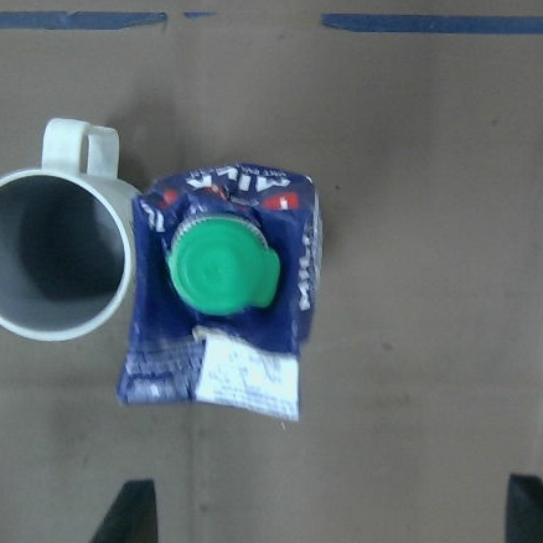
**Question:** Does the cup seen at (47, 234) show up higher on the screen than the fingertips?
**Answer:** Yes.

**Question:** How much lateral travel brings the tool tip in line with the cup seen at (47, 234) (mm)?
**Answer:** For the cup seen at (47, 234): 155 millimetres left.

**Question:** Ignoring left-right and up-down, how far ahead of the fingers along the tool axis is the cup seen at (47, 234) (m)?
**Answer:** The cup seen at (47, 234) is 0.190 metres ahead.

